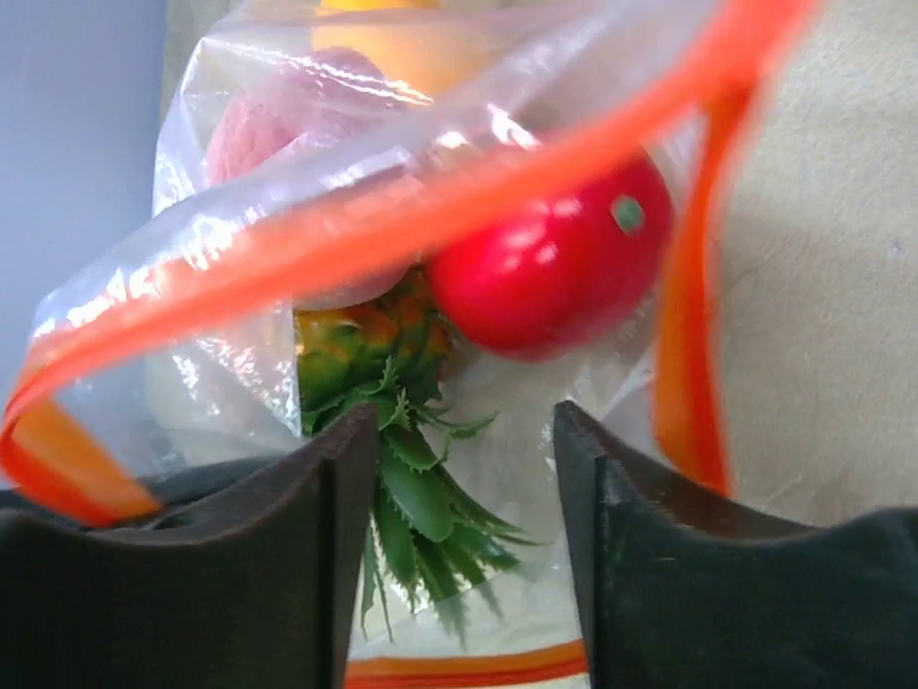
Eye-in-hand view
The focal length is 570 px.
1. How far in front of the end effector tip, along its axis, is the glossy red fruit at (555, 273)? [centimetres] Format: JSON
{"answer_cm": 1.8}
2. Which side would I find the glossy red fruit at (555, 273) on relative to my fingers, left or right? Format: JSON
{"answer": "right"}
